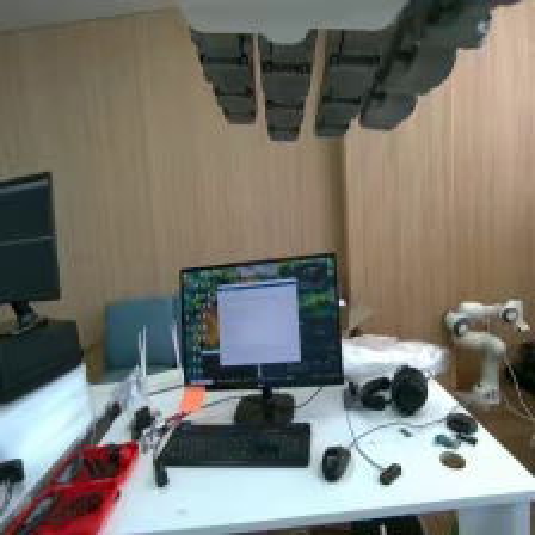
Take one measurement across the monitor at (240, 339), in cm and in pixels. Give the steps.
Physical size ≈ 53.3 cm
Edges: (181, 343), (336, 335)
Apparent size = √((336 - 181)² + (343 - 335)²) = 155 px
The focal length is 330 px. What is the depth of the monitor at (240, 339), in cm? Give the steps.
Depth = focal length × physical size / apparent size = 330 × 53.3 / 155 = 113.5 cm
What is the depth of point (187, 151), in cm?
273.2
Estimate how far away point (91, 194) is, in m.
2.776
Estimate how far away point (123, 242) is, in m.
2.789
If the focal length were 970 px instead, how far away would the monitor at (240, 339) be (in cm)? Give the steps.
Depth = focal length × physical size / apparent size = 970 × 53.3 / 155 = 333.6 cm
